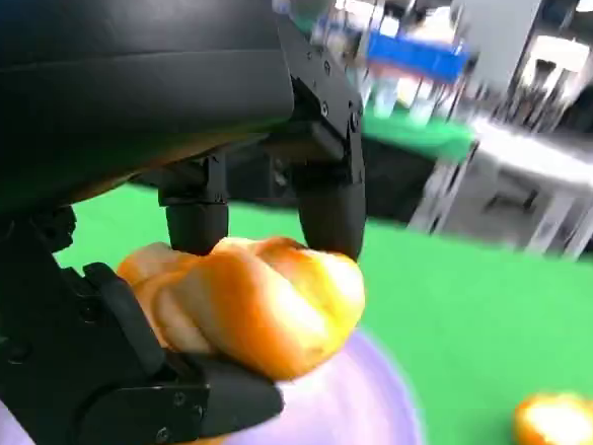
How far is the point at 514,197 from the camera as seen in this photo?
9.003 ft

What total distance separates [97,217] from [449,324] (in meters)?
0.322

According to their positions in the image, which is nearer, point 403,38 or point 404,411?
point 404,411

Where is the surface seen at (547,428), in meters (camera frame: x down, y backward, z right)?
(0.113, -0.212, 0.137)

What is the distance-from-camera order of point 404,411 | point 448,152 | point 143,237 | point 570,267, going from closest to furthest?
point 404,411
point 143,237
point 570,267
point 448,152

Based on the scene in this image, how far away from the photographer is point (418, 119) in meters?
0.888

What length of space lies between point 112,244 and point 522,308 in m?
0.382

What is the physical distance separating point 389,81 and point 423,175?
220 millimetres

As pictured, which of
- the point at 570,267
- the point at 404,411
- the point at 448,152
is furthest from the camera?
the point at 448,152

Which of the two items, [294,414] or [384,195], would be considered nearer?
[294,414]

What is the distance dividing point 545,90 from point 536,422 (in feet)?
12.496

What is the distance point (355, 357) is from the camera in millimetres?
243

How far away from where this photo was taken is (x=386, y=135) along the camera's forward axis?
0.827 metres

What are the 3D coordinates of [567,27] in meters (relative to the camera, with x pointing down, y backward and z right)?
(-1.848, -3.737, 2.555)

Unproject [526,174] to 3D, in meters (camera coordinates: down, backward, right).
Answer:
(-0.111, -0.913, 0.532)

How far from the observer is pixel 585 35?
3682mm

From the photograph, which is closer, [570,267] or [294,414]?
[294,414]

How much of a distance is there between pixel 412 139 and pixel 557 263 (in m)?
0.402

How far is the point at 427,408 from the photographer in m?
0.241

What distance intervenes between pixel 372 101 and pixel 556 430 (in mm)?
743

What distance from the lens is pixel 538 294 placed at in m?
0.421

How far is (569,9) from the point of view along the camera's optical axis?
149.38 inches

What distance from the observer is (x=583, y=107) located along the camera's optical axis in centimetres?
276.4
